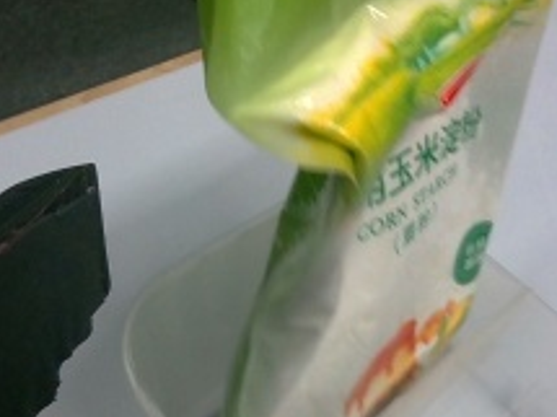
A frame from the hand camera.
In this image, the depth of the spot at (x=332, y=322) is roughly 14.1 cm.
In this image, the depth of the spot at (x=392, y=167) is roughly 14.2 cm.
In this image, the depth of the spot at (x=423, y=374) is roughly 21.2 cm.
